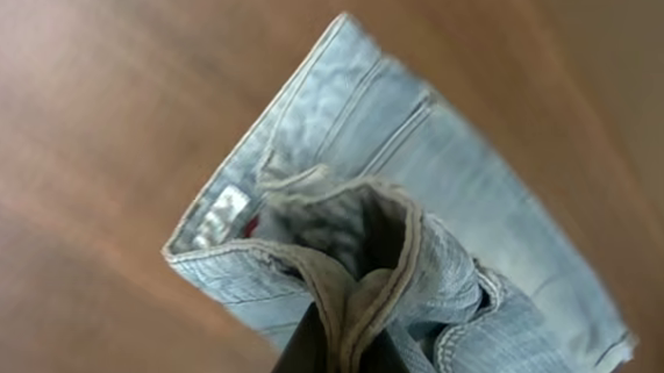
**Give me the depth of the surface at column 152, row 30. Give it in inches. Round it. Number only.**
9

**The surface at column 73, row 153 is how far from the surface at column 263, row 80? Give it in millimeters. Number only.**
120

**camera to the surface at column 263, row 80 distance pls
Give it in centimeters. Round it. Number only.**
25

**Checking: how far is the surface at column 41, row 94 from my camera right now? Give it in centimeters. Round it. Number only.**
21

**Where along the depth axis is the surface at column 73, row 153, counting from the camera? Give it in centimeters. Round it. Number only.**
22

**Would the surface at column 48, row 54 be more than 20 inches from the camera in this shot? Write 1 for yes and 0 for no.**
0

